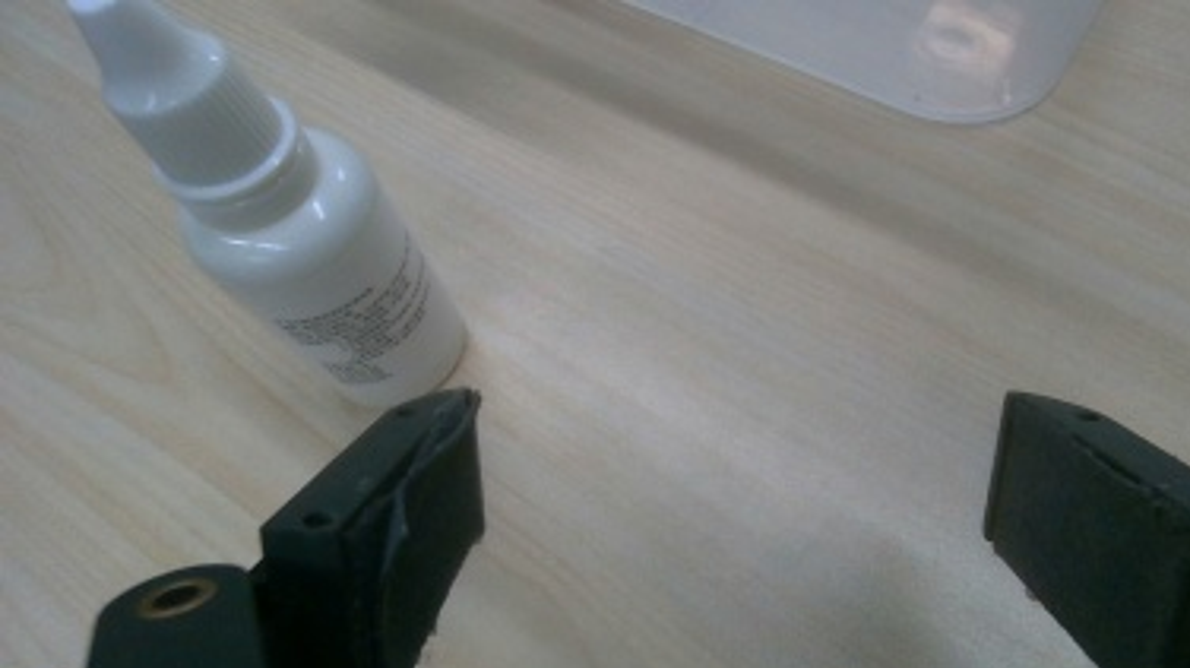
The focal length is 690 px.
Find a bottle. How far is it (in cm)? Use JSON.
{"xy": [295, 235], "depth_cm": 10.1}
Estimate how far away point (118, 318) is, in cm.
16.0
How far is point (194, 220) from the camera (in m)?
0.10
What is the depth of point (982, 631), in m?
0.12
